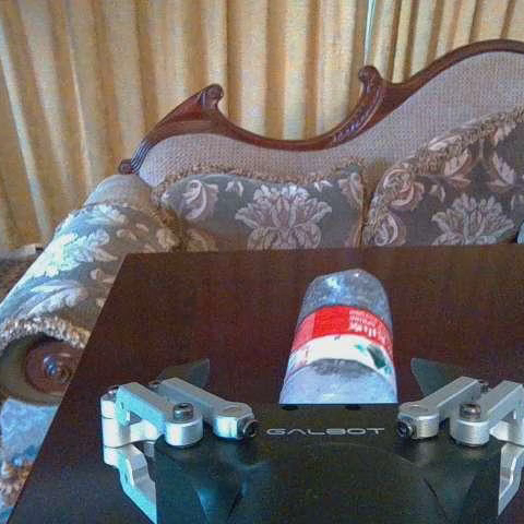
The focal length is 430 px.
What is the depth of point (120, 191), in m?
1.358
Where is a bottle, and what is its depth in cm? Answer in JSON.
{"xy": [340, 360], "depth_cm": 23.5}
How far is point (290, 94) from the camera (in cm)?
203.3
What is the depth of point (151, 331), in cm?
34.2
